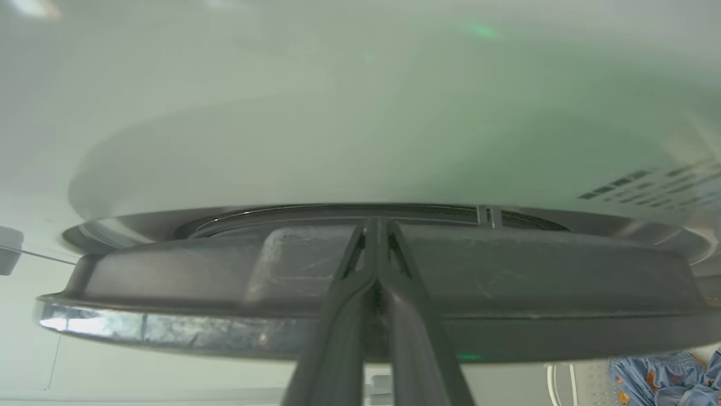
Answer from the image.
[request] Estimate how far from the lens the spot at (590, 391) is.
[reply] The camera is 47.2cm from the spot at (590, 391).
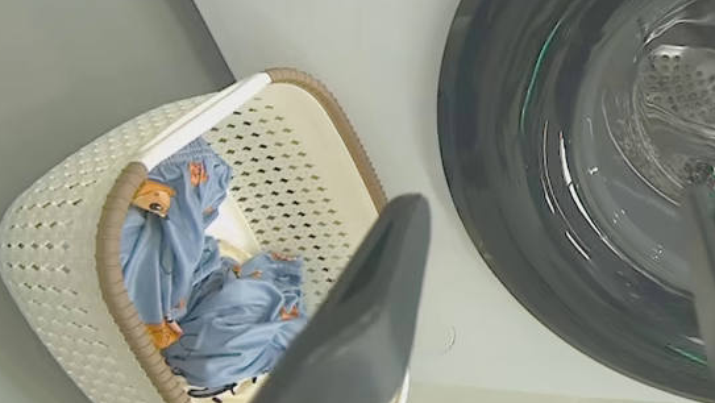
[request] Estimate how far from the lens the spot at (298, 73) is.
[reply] The camera is 50.6cm from the spot at (298, 73).
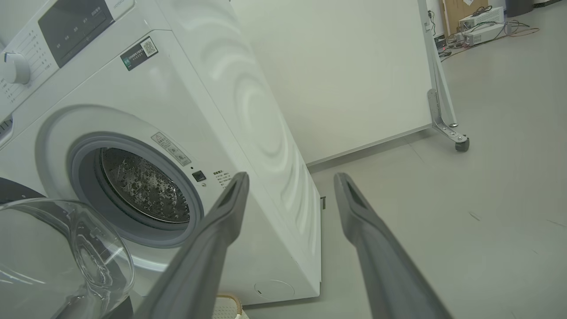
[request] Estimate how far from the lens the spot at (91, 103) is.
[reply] The camera is 36.9cm from the spot at (91, 103).
